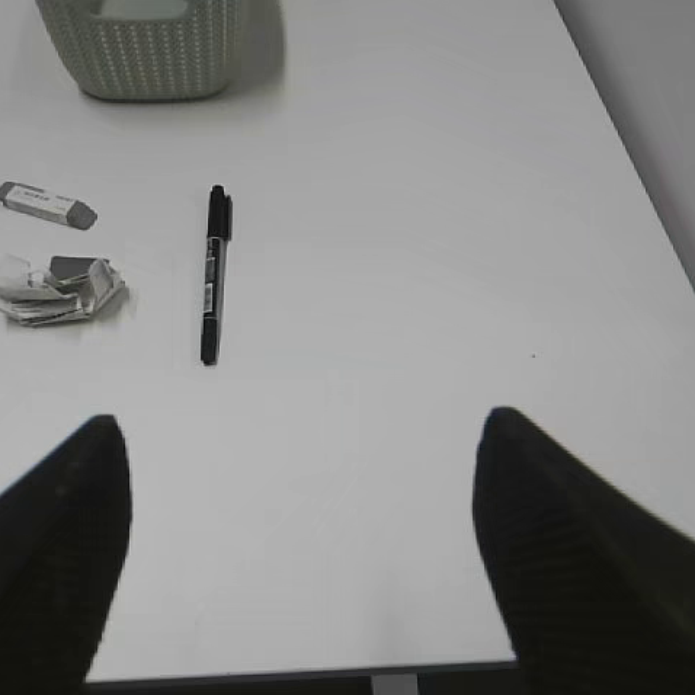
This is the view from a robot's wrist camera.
The pen holder at pixel (128, 48) — how much sideways and how much up or down to line up in centimeters? Format: JSON Count right and up as positive.
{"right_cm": -11.3, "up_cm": 3.9}

To center the gripper on the eraser, go left or right? Format: JSON
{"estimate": "left"}

How far past the fingertips, in the pointing direction, is the pen holder at pixel (128, 48) in centimeters? Format: JSON
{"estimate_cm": 42.5}

Would the eraser remain out ahead of the end effector after it moves 14 cm forward? Format: JSON
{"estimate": true}

